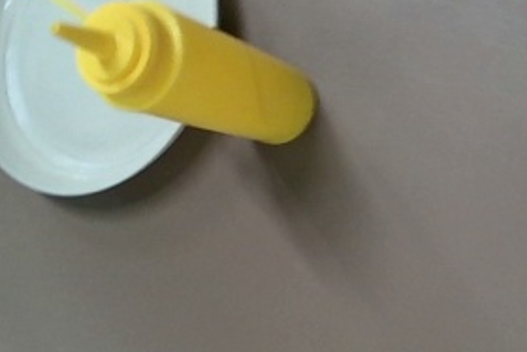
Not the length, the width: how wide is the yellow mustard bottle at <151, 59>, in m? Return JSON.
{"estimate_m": 0.042}

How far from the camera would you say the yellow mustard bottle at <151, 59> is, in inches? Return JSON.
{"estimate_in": 11.2}

